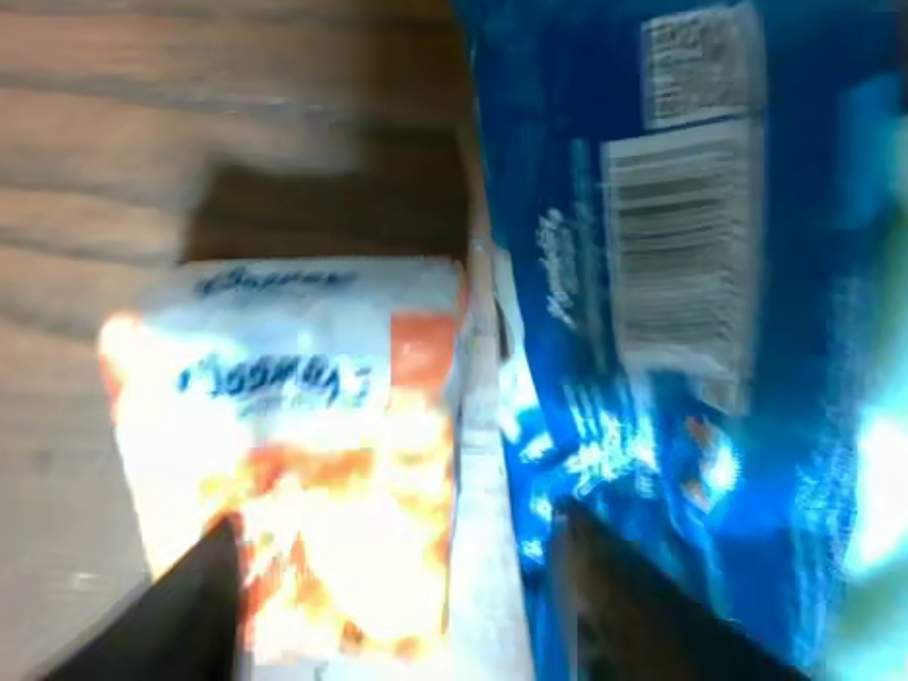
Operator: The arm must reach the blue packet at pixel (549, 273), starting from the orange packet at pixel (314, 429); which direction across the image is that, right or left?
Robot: Right
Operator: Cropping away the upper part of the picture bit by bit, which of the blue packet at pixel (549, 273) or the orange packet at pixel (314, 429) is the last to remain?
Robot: The orange packet
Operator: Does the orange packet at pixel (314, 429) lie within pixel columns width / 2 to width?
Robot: No
